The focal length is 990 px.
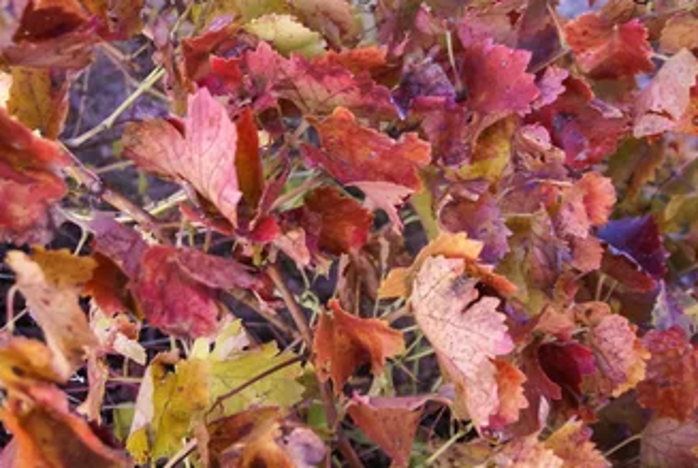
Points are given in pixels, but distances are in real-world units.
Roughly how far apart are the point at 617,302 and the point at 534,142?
0.37m

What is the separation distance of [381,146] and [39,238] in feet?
0.81

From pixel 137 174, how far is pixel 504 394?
92 centimetres

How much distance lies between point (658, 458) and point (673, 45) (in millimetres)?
441

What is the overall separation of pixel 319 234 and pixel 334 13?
0.22 metres

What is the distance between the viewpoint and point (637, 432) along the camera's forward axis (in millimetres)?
1193

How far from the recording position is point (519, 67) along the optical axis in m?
0.76

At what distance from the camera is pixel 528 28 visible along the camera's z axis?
882 millimetres

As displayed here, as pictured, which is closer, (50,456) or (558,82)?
(50,456)

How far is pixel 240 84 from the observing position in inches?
28.3

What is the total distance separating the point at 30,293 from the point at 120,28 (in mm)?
311

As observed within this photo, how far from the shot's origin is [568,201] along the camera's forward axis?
85 centimetres

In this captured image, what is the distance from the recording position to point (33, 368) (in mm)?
498

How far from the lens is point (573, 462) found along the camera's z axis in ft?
2.70

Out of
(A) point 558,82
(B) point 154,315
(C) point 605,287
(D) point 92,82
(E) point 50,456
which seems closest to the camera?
(E) point 50,456

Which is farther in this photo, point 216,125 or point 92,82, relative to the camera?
point 92,82

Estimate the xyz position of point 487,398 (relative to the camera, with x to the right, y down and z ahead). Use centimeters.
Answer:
(9, 11, 68)

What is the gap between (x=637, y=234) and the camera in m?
0.96

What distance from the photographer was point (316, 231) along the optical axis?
728 millimetres

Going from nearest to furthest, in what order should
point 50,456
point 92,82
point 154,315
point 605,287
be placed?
point 50,456 → point 154,315 → point 605,287 → point 92,82

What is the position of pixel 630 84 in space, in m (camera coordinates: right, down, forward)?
(0.26, -0.14, 0.93)

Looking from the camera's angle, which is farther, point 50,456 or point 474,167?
point 474,167

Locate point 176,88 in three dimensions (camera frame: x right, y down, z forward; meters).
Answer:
(-0.14, -0.11, 0.76)
